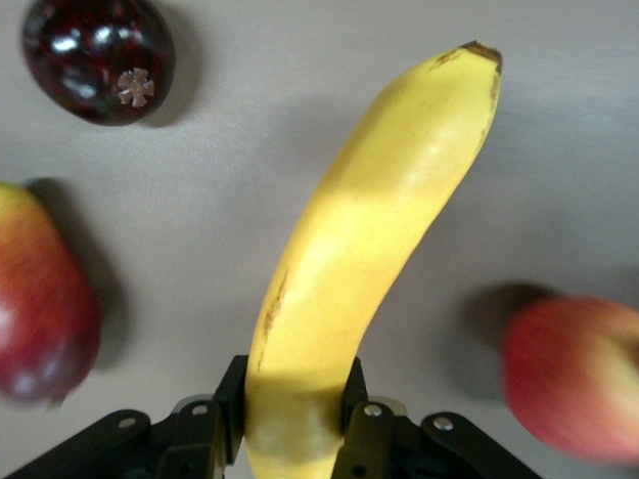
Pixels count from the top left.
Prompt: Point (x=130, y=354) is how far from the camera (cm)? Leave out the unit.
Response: 25.0

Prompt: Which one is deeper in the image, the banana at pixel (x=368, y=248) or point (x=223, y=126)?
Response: point (x=223, y=126)

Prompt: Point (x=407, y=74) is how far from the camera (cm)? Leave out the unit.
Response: 12.1

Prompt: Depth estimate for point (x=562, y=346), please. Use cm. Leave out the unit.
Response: 17.7

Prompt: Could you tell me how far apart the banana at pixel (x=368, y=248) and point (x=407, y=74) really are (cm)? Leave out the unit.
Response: 5.5

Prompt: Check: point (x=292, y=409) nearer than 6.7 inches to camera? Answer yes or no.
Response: yes

